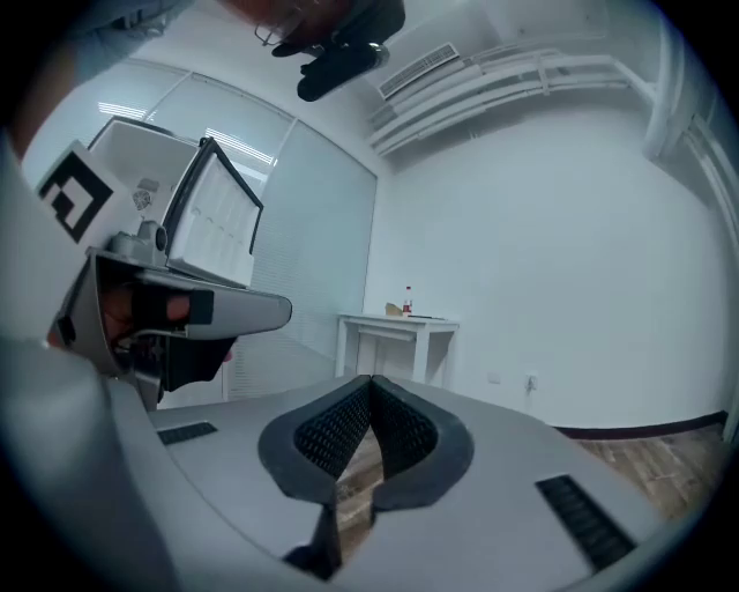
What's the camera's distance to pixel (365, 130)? 175 centimetres.
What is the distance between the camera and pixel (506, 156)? 111 centimetres.
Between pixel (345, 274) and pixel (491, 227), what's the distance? 129 centimetres.
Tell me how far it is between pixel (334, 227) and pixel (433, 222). 94 centimetres.
